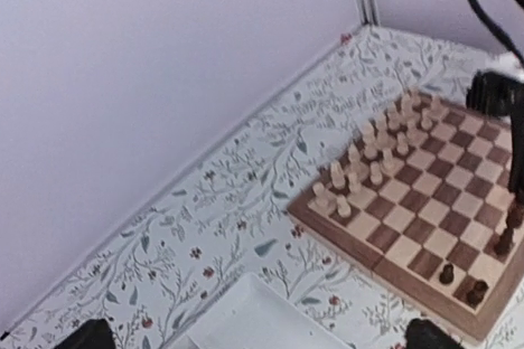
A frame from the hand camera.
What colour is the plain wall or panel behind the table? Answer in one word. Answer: White
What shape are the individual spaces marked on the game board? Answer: Square
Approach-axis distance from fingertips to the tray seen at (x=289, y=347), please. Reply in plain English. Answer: About 18.3 cm.
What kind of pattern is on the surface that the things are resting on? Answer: Leafy floral print
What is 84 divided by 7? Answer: 84 divided by 7 is 12.
